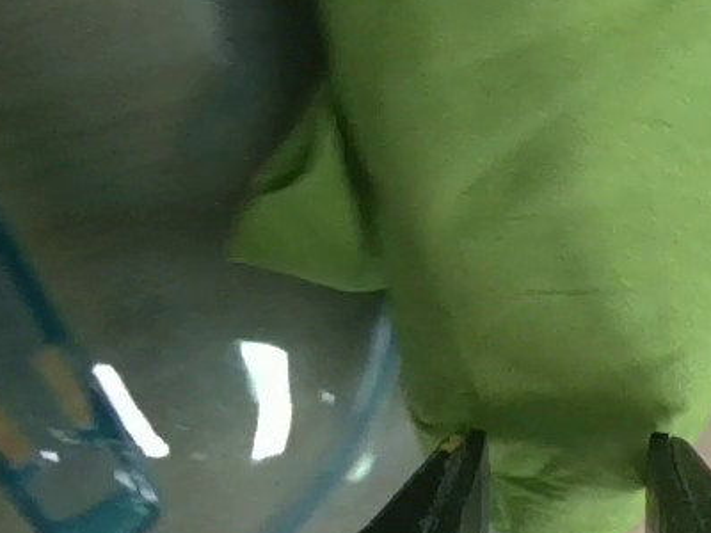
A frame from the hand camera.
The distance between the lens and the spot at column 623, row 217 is 12.4 centimetres.
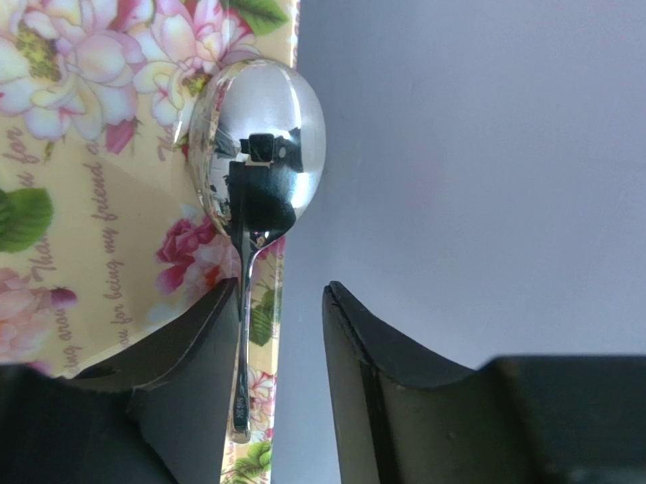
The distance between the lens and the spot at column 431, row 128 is 14.8 centimetres.
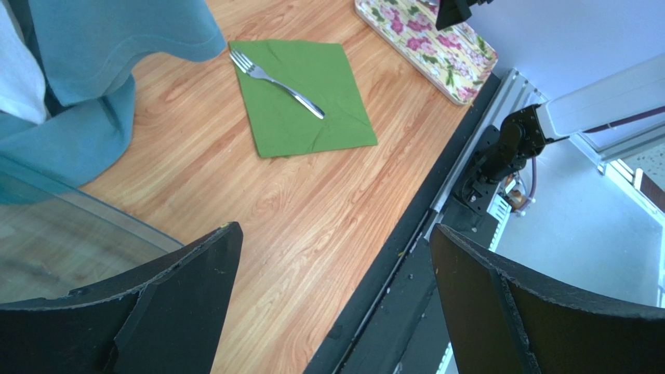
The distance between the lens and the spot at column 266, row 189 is 45.7 centimetres.
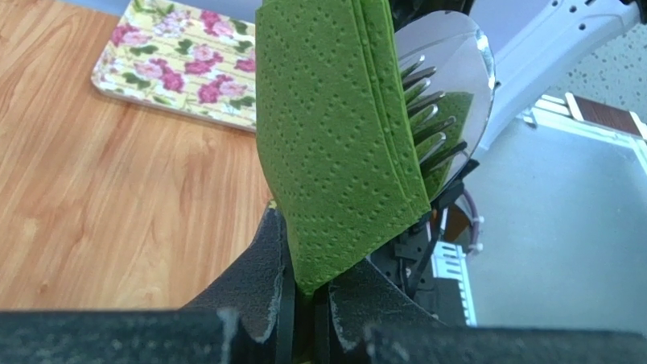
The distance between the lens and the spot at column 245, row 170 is 61.1 centimetres.
